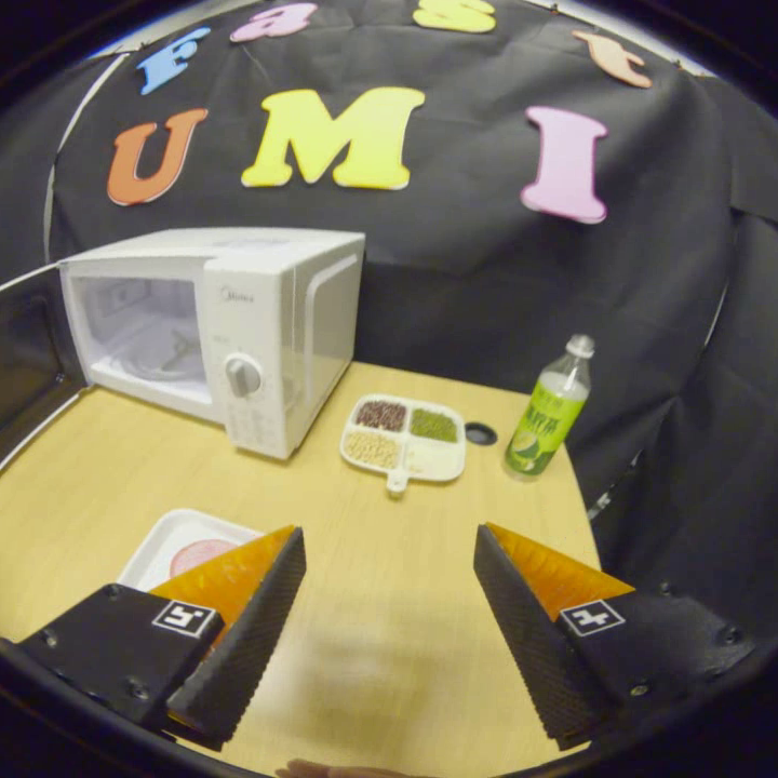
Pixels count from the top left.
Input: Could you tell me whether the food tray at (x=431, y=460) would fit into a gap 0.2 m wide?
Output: Yes
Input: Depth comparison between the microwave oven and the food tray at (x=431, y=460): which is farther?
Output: It would be the food tray.
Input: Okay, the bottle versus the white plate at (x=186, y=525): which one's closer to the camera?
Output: The white plate is closer.
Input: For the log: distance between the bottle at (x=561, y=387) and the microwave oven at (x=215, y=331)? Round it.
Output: 0.35 m
